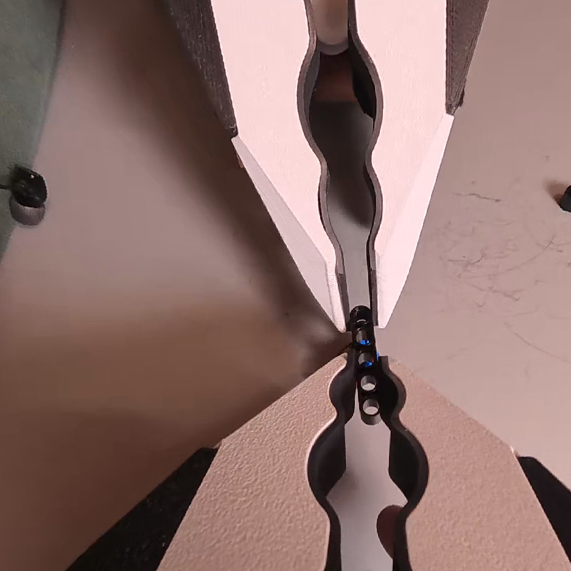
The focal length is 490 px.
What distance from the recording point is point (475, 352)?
0.179 m

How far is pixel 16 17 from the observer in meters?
0.271

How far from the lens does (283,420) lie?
0.102 meters

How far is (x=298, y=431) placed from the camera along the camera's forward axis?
9.7cm

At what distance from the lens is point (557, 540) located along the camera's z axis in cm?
6.3

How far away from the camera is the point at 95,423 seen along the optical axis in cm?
19.1

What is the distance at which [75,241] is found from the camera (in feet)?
0.775

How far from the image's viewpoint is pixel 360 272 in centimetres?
20.3

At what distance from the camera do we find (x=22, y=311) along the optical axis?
0.729 ft
